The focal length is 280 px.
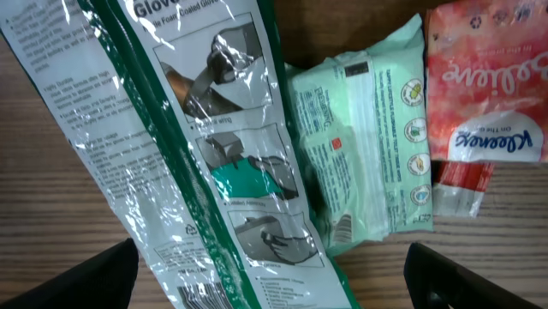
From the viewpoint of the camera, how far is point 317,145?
0.452 ft

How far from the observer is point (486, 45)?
11.8 centimetres

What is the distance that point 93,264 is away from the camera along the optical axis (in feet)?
0.242

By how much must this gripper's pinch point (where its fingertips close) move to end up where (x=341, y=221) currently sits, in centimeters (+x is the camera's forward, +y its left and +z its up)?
(5.8, -3.9, -0.2)

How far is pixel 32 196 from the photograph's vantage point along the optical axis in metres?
0.184

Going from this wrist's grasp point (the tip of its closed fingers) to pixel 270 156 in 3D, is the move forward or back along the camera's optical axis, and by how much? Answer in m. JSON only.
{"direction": "forward", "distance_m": 0.038}

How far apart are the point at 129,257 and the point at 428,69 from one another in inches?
5.74

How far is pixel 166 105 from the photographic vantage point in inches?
5.29

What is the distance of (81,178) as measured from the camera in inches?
7.04

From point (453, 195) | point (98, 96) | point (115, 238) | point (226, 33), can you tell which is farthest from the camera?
point (115, 238)

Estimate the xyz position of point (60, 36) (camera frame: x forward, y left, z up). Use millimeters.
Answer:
(130, 100, 55)

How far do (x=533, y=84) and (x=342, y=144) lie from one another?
0.083m

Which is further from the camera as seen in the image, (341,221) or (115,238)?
(115,238)

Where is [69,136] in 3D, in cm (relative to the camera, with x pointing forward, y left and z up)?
(15.1, 11.0, 1.0)

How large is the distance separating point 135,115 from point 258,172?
0.069 metres

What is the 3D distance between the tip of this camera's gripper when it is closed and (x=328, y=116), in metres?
0.072

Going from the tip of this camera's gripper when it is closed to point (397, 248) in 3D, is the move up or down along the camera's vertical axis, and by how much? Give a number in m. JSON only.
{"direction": "down", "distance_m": 0.033}

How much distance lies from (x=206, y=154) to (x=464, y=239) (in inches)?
7.46

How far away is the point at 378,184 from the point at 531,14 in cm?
9.3

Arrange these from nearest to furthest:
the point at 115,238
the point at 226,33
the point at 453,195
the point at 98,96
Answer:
1. the point at 226,33
2. the point at 98,96
3. the point at 453,195
4. the point at 115,238

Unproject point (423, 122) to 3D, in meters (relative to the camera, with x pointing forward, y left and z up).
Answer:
(0.134, -0.074, 0.015)

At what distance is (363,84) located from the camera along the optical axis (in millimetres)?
129

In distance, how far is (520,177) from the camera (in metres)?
0.179

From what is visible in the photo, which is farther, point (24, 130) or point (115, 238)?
point (115, 238)

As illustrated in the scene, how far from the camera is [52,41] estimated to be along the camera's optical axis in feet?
0.431

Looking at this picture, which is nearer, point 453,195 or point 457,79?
point 457,79

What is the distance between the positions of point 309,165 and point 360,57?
5.6cm
